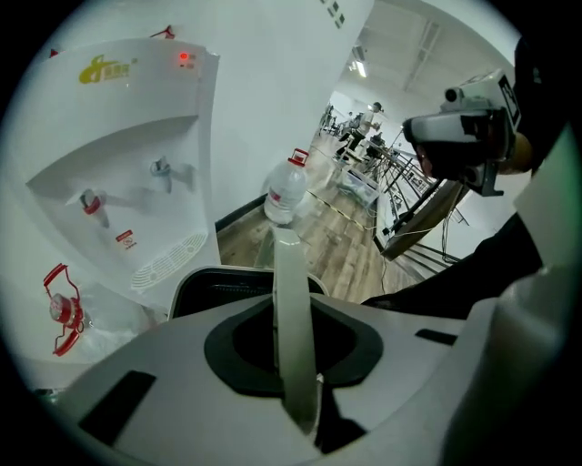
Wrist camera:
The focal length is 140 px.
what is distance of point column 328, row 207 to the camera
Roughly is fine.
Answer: 1392 millimetres
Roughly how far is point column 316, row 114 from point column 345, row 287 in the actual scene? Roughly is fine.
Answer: 1290 millimetres
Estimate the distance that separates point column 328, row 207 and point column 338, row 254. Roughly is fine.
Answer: 561 millimetres
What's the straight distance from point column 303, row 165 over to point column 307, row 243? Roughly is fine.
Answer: 543 millimetres
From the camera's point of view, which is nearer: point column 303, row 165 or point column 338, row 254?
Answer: point column 303, row 165
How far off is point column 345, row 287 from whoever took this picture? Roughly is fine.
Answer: 854 millimetres
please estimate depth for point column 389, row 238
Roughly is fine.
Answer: 1193 millimetres
